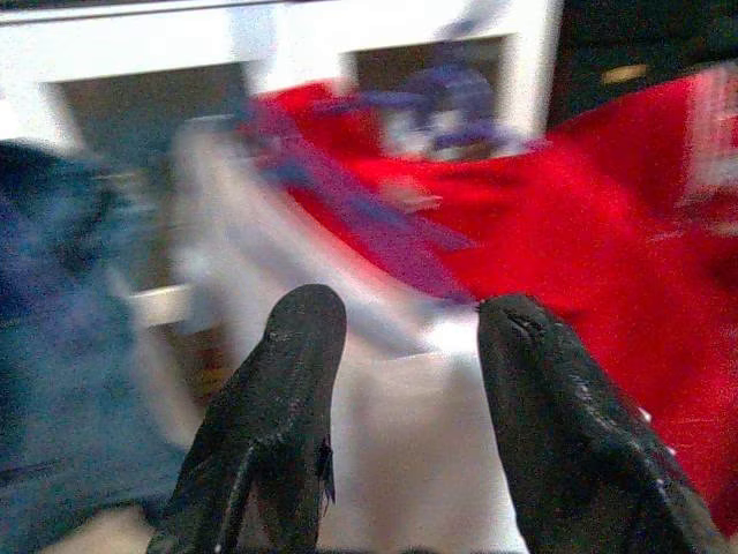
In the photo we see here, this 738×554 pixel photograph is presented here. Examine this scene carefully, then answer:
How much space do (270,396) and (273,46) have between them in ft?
1.955

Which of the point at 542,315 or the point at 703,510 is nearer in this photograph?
the point at 703,510

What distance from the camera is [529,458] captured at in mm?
72

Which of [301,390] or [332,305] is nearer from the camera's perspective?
[301,390]

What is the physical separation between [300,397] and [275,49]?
23.52 inches

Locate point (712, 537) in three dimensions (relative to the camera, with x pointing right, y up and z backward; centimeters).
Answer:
(3.7, -2.9, -5.2)

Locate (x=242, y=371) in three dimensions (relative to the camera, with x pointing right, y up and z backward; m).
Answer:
(-0.021, -0.015, -0.074)

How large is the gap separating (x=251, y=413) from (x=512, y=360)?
0.143 feet

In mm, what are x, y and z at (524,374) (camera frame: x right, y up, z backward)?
(24, -15, -74)

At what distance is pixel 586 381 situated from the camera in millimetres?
66

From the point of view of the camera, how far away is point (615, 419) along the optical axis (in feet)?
0.198

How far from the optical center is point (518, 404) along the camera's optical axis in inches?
3.00

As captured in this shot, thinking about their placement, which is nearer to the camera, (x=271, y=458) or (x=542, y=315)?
(x=271, y=458)

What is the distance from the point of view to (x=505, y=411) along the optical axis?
0.082 metres

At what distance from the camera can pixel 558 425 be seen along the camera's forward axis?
64 mm

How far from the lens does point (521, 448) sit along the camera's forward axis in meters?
0.075

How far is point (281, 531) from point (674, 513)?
48 mm

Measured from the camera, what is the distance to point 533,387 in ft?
0.233

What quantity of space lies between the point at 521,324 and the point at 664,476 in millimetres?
31

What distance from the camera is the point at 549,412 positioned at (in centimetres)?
6.6

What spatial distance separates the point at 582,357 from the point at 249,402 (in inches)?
1.95
